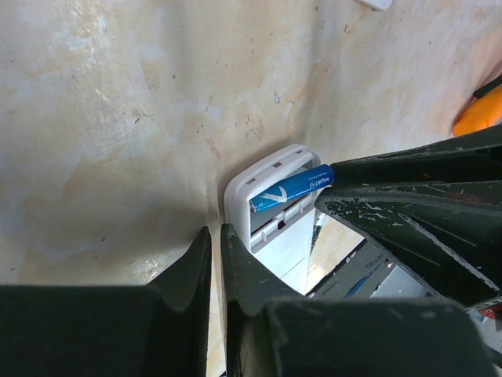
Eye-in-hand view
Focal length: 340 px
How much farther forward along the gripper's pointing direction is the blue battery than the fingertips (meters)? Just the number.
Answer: 0.022
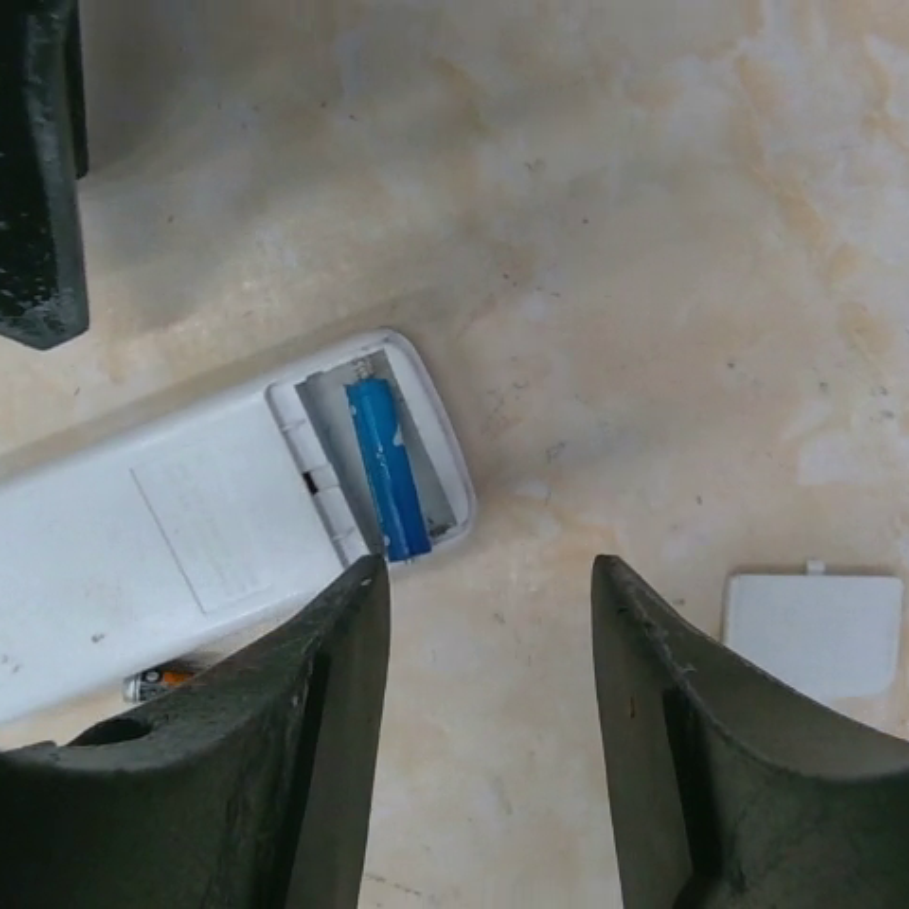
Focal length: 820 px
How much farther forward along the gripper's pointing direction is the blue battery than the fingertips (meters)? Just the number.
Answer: 0.048
